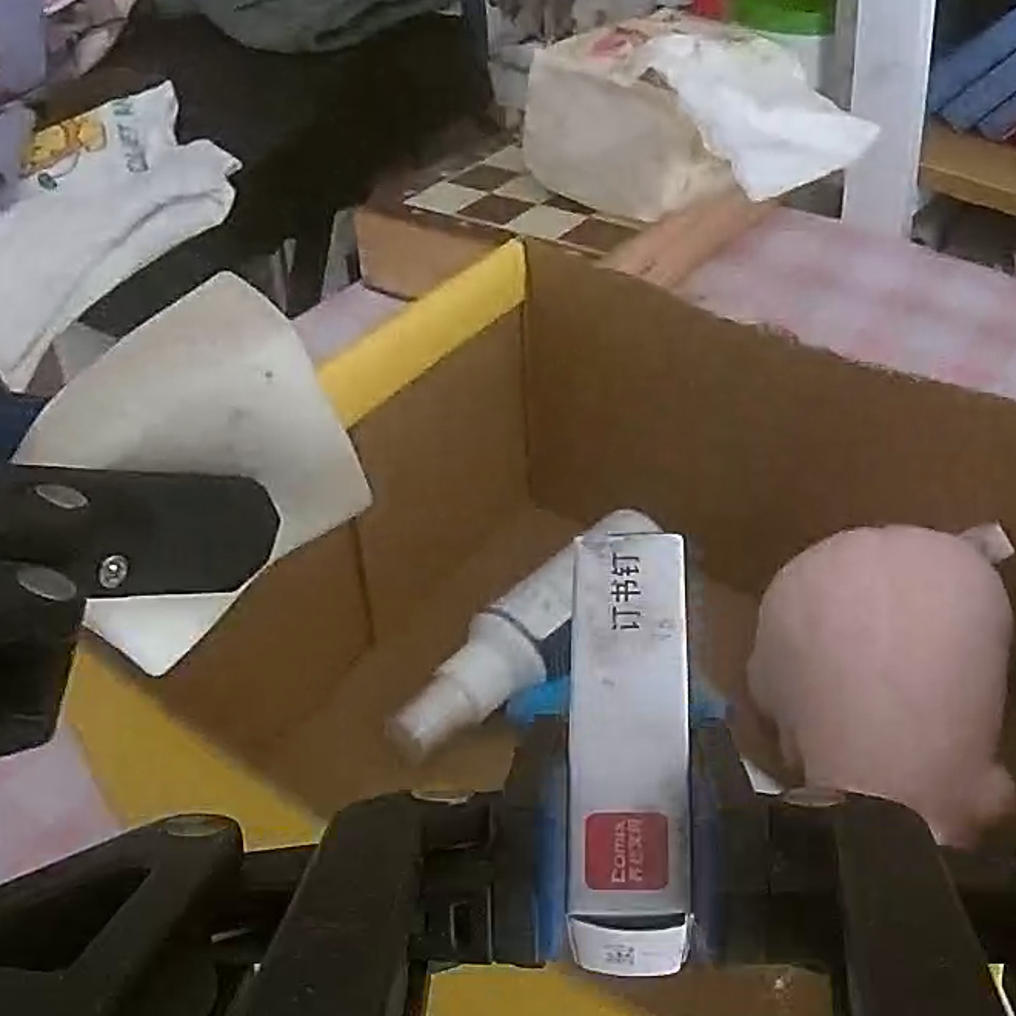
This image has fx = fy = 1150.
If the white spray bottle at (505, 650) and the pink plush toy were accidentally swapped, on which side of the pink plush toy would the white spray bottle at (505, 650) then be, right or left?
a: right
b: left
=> a
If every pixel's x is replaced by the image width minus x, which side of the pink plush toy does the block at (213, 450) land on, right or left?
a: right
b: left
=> a
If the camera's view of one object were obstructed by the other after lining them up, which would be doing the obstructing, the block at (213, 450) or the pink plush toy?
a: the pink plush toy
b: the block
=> b
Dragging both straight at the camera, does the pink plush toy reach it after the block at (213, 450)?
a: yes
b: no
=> a
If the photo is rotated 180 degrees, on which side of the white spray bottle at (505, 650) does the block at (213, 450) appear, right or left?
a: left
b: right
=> b
